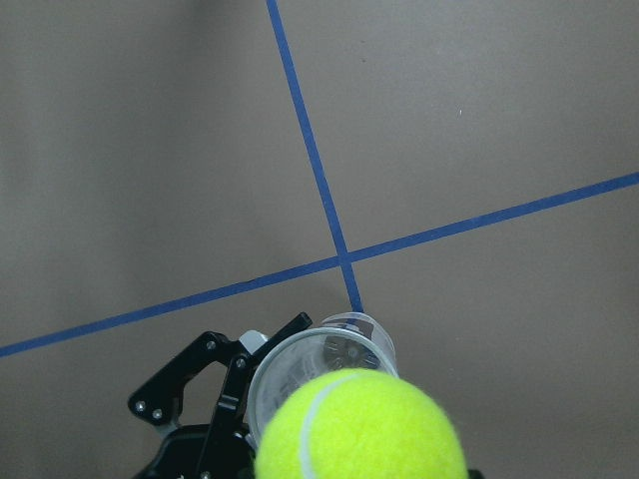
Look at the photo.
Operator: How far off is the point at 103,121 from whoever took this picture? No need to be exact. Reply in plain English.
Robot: The point at 103,121 lies at roughly 50 centimeters from the camera.
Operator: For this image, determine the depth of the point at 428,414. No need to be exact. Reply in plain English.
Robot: The point at 428,414 sits 13 centimeters from the camera.
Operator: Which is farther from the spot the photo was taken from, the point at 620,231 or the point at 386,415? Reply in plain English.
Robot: For the point at 620,231 versus the point at 386,415, the deeper object is the point at 620,231.
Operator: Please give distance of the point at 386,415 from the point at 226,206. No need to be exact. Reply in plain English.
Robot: The straight-line distance between the point at 386,415 and the point at 226,206 is 37 centimeters.
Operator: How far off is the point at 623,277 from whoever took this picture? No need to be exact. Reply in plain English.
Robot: The camera's distance to the point at 623,277 comes out to 40 centimeters.
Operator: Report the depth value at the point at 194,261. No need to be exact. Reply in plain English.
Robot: The point at 194,261 lies at roughly 47 centimeters from the camera.
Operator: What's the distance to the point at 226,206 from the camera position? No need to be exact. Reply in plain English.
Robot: The distance between the lens and the point at 226,206 is 47 centimeters.
